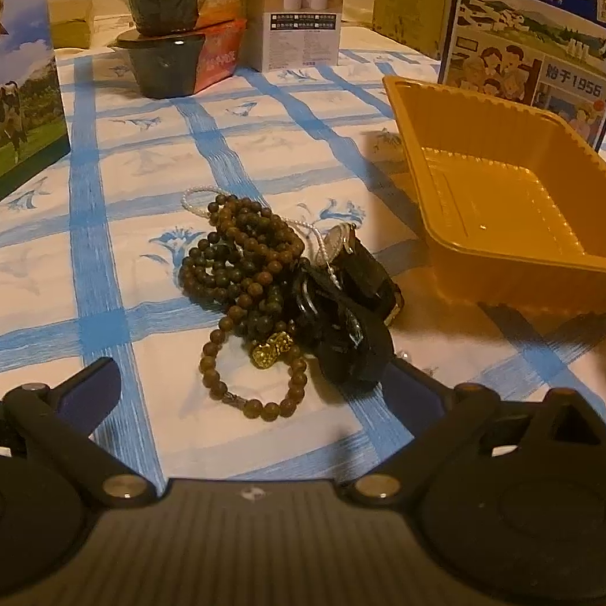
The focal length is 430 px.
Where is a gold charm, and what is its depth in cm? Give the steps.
Location: (278, 344)
Edges: (253, 363), (289, 336)
Size in pixels = √((289 - 253)² + (363 - 336)²) = 45 px
Physical size ≈ 2.2 cm
Depth = focal length · physical size / size in pixels = 430 · 2.2 / 45 = 21.0 cm
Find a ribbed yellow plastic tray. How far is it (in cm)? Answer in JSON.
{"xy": [521, 208], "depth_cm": 32.9}
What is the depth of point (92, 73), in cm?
56.5
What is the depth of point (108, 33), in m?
0.782
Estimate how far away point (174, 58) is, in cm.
46.5
